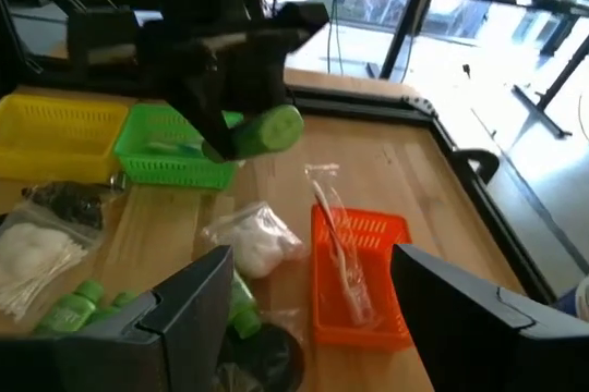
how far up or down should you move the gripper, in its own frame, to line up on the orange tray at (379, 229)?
Move 12.9 centimetres down.
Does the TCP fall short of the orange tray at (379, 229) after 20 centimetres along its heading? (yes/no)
yes
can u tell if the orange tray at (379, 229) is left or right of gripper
Going by the photo, right.
